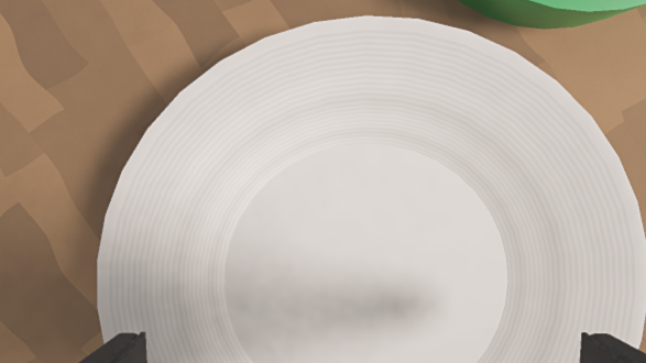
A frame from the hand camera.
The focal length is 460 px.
please estimate depth for the plate at (x=372, y=215)
(Unit: centimetres) Number only.
=> 15.0
How distant is point (x=517, y=120) from the plate at (x=372, y=215) (centimetres)? Number only.
=> 5.3
Tell me the distance between point (x=275, y=56) and point (x=137, y=81). (Unit: centimetres) Number only.
=> 5.0
please estimate depth for point (x=517, y=120)
(Unit: centimetres) Number only.
=> 13.7
For this image, determine the depth of point (x=175, y=349). (Unit: centimetres) Number only.
=> 14.7
How far back from the lens is point (x=275, y=56) (centimetres)? Number only.
=> 13.1
